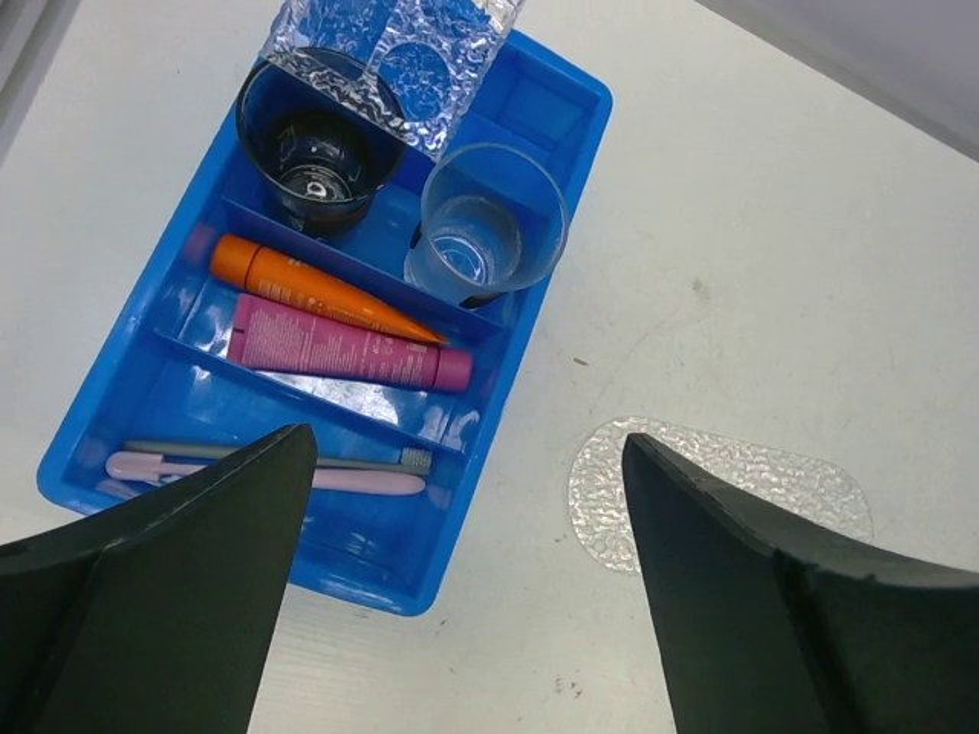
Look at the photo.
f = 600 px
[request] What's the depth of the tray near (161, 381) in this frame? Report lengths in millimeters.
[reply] around 359 millimeters
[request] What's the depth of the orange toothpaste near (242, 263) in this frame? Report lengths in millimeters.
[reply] around 351 millimeters
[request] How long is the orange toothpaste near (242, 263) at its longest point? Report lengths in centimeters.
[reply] around 14.1 centimeters
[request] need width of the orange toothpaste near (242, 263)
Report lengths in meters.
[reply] around 0.024 meters
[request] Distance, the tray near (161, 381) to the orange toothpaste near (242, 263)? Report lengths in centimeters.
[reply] around 8.7 centimeters
